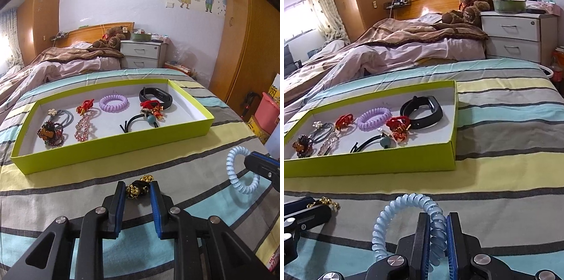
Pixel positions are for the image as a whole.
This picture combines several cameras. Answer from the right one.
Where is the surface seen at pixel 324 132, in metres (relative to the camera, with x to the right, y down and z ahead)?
(-0.172, -0.017, 0.334)

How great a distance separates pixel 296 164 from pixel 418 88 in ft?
0.672

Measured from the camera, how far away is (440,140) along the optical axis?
0.787 feet

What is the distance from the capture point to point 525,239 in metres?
0.126

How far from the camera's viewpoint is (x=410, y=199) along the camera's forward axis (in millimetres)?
133

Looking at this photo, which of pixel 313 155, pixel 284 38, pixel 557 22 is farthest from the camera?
pixel 284 38

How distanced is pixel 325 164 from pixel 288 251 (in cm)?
12.6

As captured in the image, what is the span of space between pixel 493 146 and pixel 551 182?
0.074m

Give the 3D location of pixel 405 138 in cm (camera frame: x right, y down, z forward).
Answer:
(-2.2, -0.2, 25.2)

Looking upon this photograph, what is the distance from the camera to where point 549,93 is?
281mm

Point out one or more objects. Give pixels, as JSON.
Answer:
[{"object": "pale blue spiral hair tie", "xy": [387, 221]}]

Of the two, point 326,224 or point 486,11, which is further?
point 486,11

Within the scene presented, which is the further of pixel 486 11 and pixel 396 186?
pixel 486 11

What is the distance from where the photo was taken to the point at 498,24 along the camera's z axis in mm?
1099

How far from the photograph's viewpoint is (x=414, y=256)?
0.252 ft

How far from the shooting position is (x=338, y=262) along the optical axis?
0.141 meters

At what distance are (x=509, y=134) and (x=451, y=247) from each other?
0.170 meters

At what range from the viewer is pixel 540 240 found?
0.121 m
